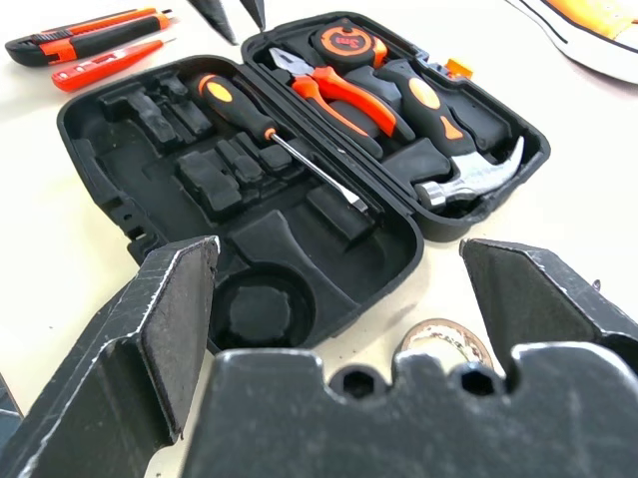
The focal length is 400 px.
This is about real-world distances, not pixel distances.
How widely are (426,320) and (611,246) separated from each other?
16.3cm

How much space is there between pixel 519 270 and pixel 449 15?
0.488 meters

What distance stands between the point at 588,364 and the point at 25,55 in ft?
1.411

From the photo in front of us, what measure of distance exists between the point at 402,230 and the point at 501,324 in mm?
160

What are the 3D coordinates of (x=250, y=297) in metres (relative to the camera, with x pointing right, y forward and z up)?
(-0.037, 0.214, -0.032)

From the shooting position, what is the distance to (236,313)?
8.23 inches

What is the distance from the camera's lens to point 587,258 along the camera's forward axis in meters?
0.275

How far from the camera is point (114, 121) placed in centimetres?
28.9

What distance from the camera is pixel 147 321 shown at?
0.060m

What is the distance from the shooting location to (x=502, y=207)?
0.293 m

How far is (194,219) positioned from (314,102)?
0.419 feet

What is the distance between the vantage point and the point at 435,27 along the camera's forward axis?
1.466 ft

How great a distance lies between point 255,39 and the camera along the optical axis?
1.119ft

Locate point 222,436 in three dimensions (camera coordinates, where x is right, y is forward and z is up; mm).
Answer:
(-10, 40, -20)

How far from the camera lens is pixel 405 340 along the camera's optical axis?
0.725 feet

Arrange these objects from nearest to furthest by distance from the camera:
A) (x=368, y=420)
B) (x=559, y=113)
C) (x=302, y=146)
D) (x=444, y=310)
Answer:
1. (x=368, y=420)
2. (x=444, y=310)
3. (x=302, y=146)
4. (x=559, y=113)

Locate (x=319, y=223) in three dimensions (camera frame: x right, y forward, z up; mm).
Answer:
(1, 257, 11)

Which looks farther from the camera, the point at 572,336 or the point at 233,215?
the point at 233,215

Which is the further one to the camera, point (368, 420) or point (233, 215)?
point (233, 215)

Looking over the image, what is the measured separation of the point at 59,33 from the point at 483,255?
0.409 m

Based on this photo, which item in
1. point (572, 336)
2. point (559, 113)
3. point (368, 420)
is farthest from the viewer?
point (559, 113)

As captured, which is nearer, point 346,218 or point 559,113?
point 346,218

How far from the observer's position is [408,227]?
0.240 metres
